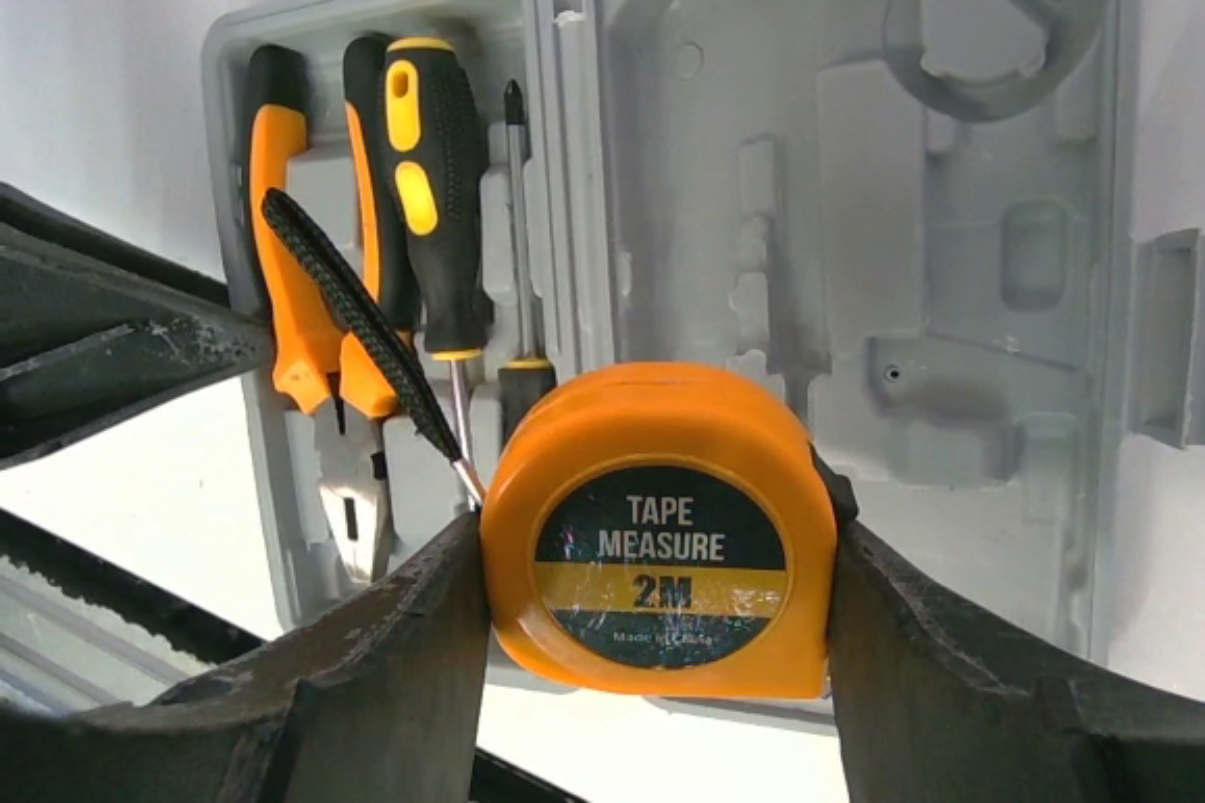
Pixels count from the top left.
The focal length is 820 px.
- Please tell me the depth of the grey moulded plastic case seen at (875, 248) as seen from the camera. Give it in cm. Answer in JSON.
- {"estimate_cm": 19.6}
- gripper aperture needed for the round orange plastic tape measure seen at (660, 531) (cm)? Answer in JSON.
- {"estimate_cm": 5.7}
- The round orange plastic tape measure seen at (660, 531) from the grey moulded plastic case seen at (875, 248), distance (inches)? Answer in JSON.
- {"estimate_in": 4.0}
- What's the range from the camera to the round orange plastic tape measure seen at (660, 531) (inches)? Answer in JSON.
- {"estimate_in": 5.1}
